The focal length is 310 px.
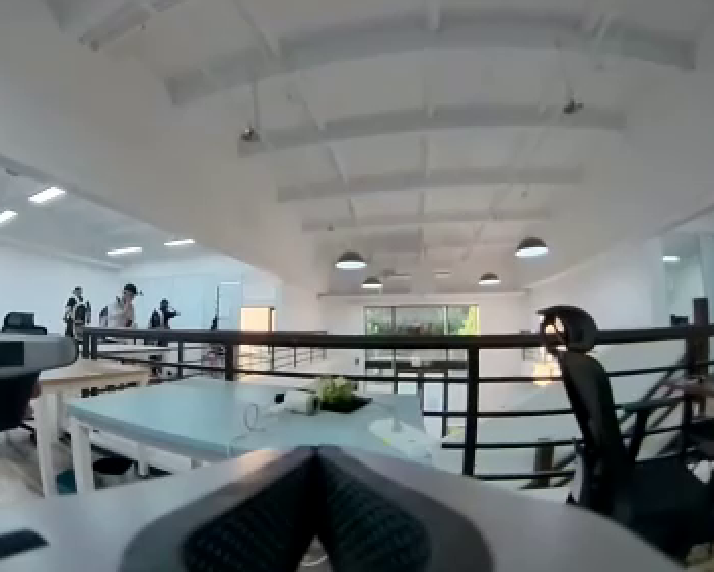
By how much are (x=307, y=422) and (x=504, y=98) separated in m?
4.27

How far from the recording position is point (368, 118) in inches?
153.43

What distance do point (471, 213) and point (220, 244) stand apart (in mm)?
5071

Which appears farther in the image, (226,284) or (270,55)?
(226,284)

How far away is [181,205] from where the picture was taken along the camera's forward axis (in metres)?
3.39

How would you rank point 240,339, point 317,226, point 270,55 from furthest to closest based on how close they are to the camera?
1. point 317,226
2. point 270,55
3. point 240,339

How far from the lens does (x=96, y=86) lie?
1.91 meters

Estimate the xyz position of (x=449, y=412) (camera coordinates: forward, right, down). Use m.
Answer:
(1.552, 0.502, 0.673)

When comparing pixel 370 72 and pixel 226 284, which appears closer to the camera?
pixel 370 72

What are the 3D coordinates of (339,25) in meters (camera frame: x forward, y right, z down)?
(2.309, -0.101, -2.389)

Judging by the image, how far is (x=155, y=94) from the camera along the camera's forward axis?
2.58 metres

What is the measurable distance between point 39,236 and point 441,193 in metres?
8.03

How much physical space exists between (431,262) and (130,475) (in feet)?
22.95

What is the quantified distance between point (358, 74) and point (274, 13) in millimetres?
1195

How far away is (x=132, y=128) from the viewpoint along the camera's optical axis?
2.46m

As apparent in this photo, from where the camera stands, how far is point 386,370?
883.2 cm

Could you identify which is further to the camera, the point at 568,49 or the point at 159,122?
the point at 159,122

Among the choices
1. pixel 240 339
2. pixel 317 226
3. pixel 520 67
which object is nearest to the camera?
pixel 240 339

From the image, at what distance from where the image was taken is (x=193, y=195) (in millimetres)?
3581

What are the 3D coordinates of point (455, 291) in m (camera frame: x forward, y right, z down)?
(7.237, 2.359, 0.119)

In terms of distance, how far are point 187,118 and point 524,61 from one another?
3966 mm

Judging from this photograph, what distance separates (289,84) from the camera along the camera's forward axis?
10.221 feet

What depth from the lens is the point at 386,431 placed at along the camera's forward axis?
782 millimetres
